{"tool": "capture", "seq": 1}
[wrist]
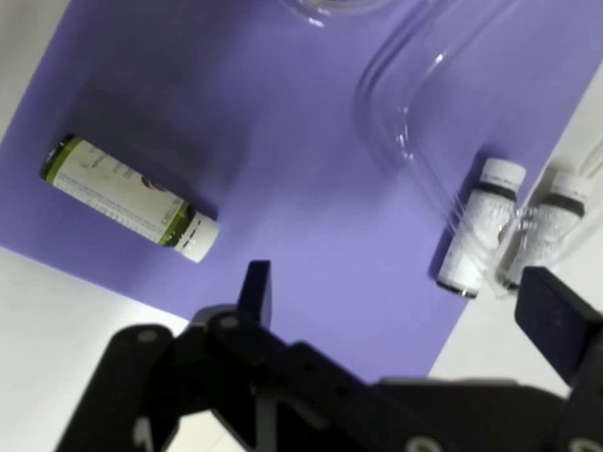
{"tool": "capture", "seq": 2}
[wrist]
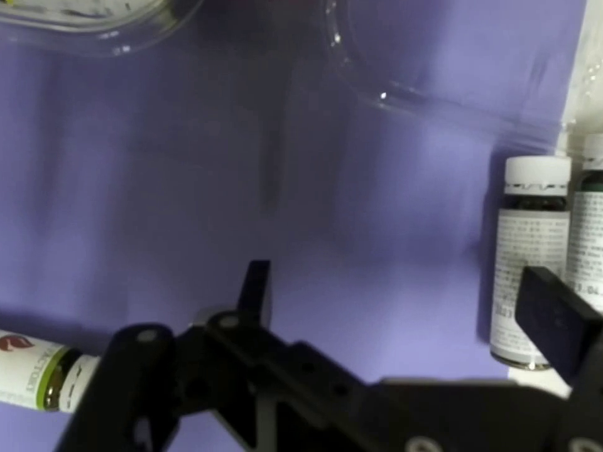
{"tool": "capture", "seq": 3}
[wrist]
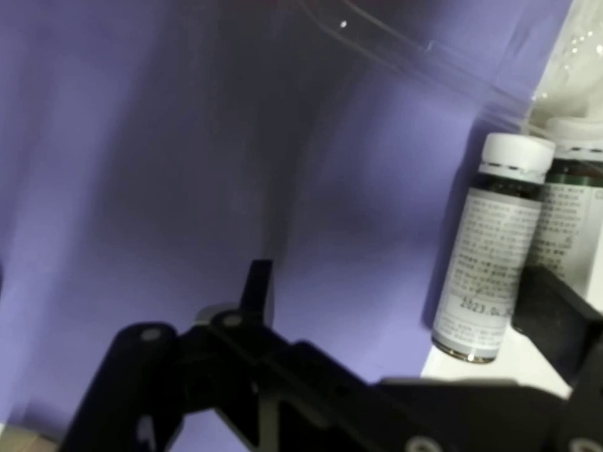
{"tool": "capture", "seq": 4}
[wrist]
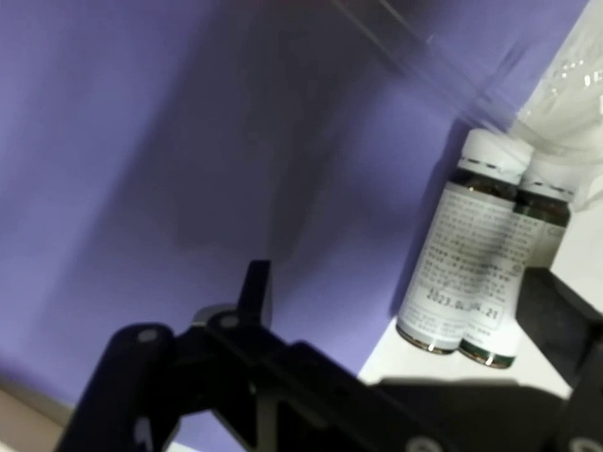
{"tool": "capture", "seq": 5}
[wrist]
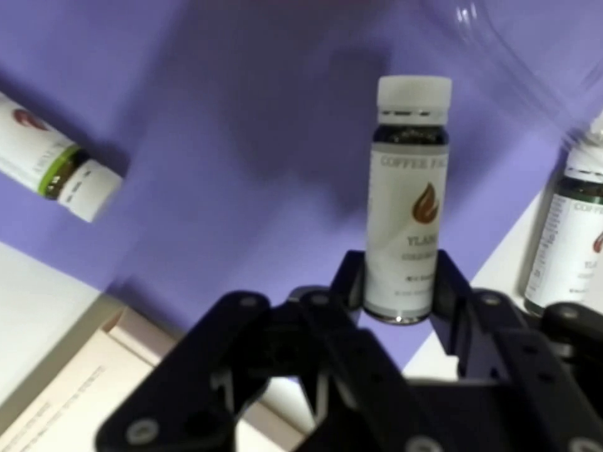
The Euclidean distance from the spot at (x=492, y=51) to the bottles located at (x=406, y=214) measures 96 millimetres.
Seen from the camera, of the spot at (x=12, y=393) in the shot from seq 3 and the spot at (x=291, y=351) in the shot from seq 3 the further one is the spot at (x=12, y=393) in the shot from seq 3.
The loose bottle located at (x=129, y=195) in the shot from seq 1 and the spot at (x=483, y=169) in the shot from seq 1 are 188 millimetres apart.
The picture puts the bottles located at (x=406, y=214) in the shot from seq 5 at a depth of 141 millimetres.
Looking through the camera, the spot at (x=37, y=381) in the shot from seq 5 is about 221 millimetres away.
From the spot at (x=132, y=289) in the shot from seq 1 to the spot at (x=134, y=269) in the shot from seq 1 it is 10 millimetres.
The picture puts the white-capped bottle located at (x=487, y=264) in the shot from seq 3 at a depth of 158 millimetres.
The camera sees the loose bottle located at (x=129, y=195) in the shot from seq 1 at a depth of 204 millimetres.
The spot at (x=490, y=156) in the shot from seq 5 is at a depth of 202 millimetres.
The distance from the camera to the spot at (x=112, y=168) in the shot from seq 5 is 193 millimetres.
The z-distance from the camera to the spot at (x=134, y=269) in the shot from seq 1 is 233 millimetres.
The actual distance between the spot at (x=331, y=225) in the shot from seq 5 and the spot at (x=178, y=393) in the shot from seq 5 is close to 128 millimetres.
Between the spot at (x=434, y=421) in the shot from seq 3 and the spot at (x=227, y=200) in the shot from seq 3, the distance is 107 millimetres.
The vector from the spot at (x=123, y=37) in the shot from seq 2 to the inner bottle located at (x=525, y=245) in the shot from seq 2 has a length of 172 millimetres.
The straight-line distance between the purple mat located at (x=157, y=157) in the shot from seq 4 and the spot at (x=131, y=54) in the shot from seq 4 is 34 millimetres.
